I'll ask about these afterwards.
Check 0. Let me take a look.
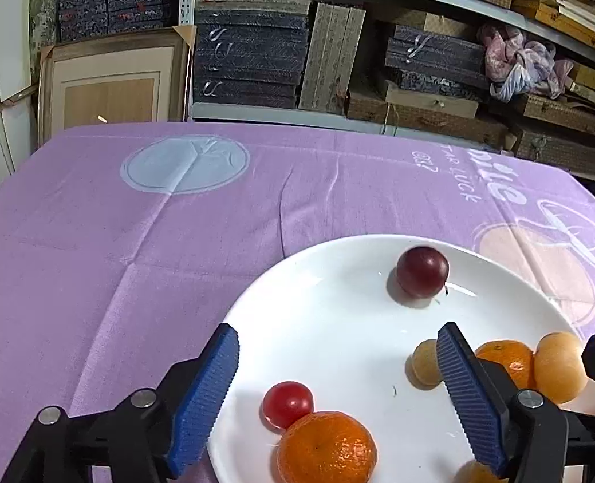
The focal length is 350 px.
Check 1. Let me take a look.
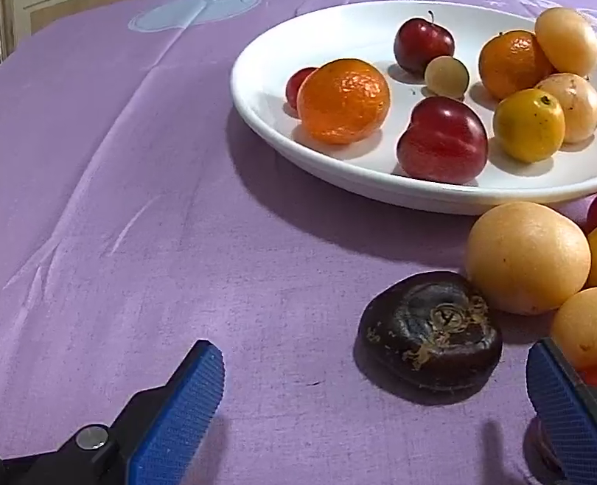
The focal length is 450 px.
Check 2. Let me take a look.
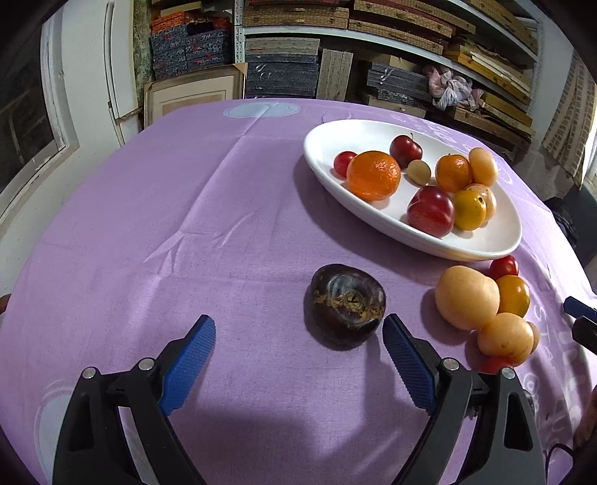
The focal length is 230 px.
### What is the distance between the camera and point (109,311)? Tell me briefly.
Roughly 4.7 in.

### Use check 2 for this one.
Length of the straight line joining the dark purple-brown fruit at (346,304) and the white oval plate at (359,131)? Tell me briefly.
Just about 10.1 in.

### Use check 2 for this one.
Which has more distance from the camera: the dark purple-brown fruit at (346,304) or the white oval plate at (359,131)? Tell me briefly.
The farther one is the white oval plate.

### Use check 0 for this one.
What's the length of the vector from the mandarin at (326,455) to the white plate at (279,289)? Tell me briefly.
About 4.6 in.

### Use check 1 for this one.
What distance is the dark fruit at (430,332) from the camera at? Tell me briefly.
The dark fruit at (430,332) sits about 5.5 in away.

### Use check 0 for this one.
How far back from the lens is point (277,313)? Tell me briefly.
Estimated at 8.8 in.

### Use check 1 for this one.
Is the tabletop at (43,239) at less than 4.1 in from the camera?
No.

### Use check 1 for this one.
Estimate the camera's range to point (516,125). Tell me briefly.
About 7.6 in from the camera.

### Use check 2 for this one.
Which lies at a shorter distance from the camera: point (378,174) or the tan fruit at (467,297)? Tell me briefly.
It looks like the tan fruit at (467,297) is nearer.

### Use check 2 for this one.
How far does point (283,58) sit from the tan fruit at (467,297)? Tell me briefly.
Somewhere around 52.5 in.

